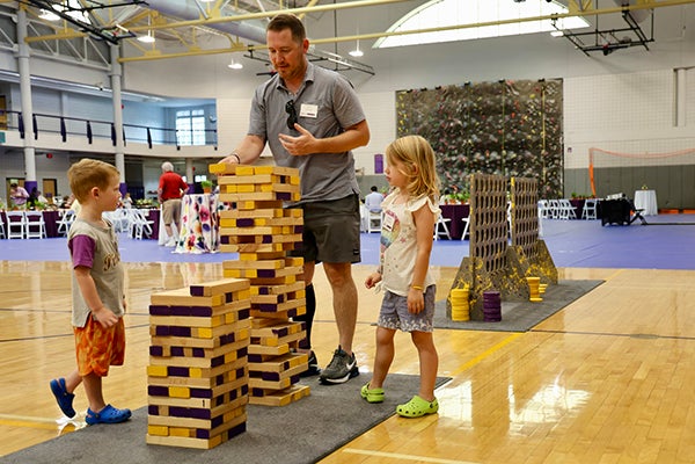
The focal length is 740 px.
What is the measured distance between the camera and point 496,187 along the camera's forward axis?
5.92 m

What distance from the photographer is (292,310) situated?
3.34 meters

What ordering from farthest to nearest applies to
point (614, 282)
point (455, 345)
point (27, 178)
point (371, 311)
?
point (27, 178), point (614, 282), point (371, 311), point (455, 345)

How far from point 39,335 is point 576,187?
2202cm

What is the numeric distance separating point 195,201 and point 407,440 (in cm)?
1025

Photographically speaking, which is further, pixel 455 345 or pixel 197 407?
pixel 455 345

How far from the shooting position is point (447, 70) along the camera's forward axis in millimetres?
25906

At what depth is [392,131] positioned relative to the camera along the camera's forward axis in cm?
2694

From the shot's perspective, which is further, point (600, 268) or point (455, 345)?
point (600, 268)

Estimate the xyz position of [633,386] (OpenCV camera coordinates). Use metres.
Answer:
(1.30, 0.71, 3.38)

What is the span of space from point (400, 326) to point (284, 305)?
21.5 inches

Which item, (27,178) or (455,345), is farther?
(27,178)

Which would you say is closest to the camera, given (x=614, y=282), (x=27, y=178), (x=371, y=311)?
(x=371, y=311)

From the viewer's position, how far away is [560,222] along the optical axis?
20938 millimetres

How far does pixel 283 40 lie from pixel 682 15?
903 inches

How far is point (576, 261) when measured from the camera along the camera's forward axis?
972cm

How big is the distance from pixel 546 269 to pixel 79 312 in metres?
5.15

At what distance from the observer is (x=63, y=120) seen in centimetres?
2512

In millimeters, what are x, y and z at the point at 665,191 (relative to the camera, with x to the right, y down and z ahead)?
(10216, -1284, 23781)

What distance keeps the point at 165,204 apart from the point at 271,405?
11154 mm

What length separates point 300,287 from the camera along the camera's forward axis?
3.38 meters

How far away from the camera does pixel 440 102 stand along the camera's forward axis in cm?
2598

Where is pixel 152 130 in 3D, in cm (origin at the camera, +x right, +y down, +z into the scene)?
(-820, -426, 3108)
